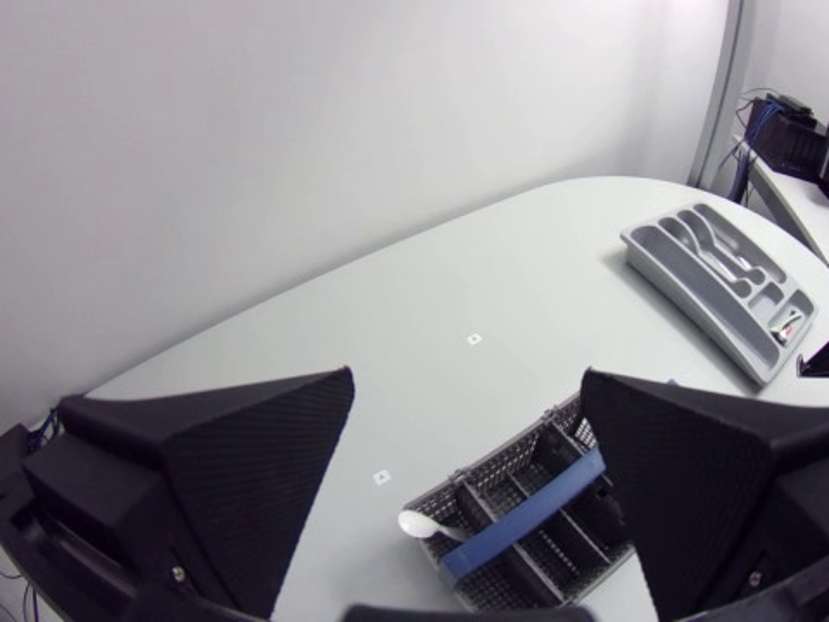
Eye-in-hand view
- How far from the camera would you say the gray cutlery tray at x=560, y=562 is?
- Maybe 12.8 inches.
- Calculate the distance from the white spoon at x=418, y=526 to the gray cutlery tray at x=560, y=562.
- The distance is about 7.0 inches.
